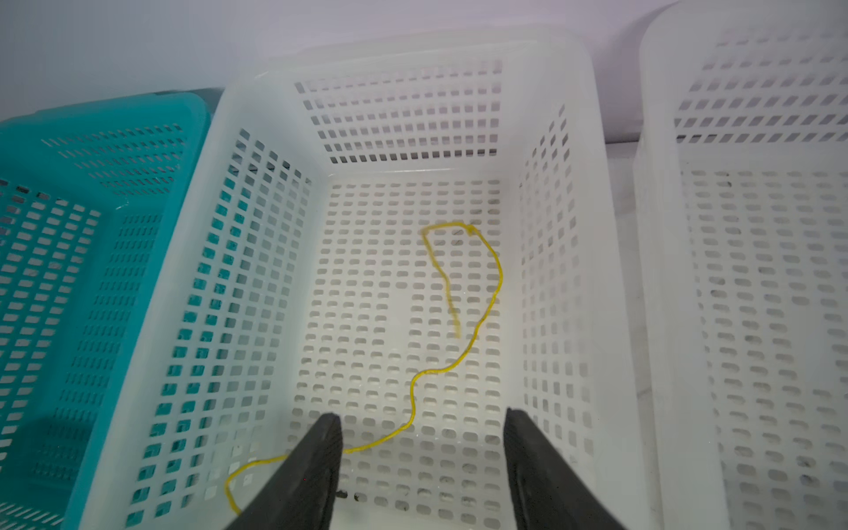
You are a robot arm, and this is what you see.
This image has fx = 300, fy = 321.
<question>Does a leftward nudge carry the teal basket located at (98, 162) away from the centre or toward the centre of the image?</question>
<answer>away from the centre</answer>
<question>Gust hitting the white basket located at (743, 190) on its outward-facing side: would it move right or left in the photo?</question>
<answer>left</answer>
